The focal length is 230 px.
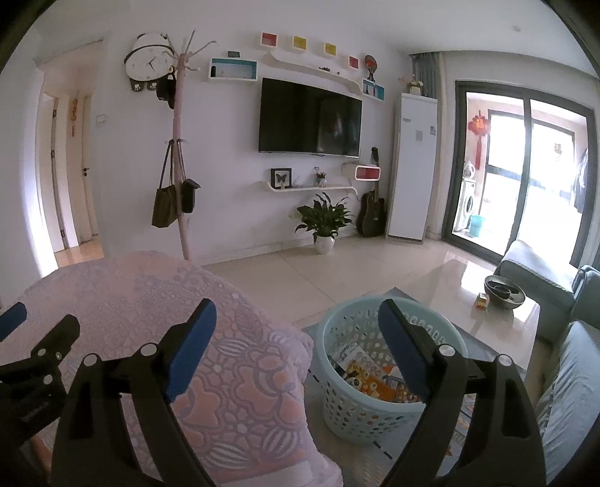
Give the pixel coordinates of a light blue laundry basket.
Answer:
(348,412)

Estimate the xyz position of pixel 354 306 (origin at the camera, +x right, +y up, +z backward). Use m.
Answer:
(0.106, -0.120, -0.426)

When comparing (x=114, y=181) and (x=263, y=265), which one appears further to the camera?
(x=263, y=265)

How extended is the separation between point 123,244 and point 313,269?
5.042ft

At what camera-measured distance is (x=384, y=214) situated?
8.579 ft

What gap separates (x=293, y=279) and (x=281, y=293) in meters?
0.201

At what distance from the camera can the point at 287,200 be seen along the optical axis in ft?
6.601

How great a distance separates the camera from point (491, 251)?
210.6cm

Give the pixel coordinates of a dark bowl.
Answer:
(504, 292)

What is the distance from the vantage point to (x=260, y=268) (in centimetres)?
182.6

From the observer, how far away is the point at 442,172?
7.614ft

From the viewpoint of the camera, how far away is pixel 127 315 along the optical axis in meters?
0.228

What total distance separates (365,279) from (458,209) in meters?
1.976

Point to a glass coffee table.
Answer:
(468, 299)

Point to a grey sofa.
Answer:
(570, 374)

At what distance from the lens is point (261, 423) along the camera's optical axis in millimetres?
139

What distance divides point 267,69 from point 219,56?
0.410m

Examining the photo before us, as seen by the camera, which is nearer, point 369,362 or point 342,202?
point 369,362

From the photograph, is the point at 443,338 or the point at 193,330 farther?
the point at 443,338

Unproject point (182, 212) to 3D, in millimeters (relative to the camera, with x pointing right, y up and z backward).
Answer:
(-772, 203, -1373)

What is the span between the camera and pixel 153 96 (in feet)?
3.664
